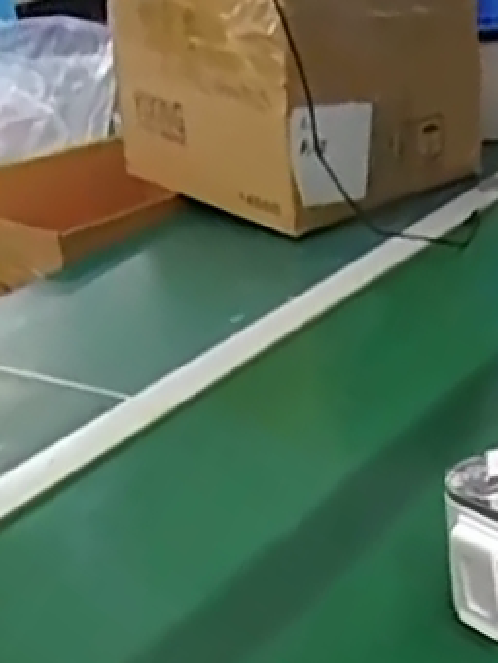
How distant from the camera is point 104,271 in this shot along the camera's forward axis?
1246mm

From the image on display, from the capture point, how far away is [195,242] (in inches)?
50.43

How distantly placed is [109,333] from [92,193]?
17.86 inches

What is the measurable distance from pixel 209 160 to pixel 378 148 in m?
0.186

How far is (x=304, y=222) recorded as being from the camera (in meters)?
1.159

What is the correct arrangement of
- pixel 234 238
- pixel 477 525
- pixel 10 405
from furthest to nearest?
pixel 234 238
pixel 10 405
pixel 477 525

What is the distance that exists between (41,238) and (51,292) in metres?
0.062

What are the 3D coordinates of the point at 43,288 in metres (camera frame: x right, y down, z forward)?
(-0.212, -0.044, 1.202)

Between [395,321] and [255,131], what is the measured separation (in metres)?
0.239

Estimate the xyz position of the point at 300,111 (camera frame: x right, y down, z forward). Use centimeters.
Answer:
(5.0, -21.0, 109.8)

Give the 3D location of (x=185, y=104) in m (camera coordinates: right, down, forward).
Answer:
(-0.068, -0.248, 1.262)

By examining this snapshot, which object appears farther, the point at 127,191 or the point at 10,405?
the point at 127,191

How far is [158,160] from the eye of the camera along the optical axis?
4.434 ft

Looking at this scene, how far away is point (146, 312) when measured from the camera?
3.897 feet

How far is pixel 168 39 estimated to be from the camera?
4.108 feet

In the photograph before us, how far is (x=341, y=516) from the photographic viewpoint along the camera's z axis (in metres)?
0.882

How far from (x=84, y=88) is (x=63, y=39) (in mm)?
131

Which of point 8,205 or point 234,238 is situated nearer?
point 234,238

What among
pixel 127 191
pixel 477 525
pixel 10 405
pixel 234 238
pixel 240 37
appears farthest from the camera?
pixel 127 191

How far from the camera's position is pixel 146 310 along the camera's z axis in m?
1.188

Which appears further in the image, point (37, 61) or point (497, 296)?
point (37, 61)

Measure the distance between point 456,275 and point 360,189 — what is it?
13.6 cm

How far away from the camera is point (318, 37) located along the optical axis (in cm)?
113.6
